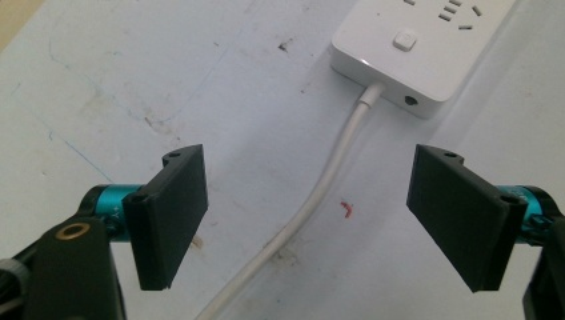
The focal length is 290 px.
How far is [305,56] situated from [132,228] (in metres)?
0.192

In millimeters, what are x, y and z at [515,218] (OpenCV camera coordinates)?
(55, 14, 68)

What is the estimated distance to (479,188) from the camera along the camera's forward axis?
76mm

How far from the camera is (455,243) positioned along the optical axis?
0.086 metres

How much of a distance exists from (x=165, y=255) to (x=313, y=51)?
0.640ft

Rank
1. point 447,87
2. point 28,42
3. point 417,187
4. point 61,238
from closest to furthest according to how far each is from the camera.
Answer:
point 61,238
point 417,187
point 447,87
point 28,42

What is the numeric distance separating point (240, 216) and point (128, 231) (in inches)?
5.38

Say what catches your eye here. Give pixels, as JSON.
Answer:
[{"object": "cable", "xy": [313, 206]}]

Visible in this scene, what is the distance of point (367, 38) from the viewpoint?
0.191 meters

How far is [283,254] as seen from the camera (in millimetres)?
197

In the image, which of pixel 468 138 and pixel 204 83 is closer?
pixel 468 138

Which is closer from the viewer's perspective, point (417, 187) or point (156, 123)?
point (417, 187)

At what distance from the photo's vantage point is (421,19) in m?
0.188

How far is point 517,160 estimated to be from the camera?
186mm

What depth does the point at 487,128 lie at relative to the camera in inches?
7.61

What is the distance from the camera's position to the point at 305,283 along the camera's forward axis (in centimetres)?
19.0

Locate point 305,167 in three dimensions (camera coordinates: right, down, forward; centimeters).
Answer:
(1.7, 0.5, 20.8)

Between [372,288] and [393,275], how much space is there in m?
0.016
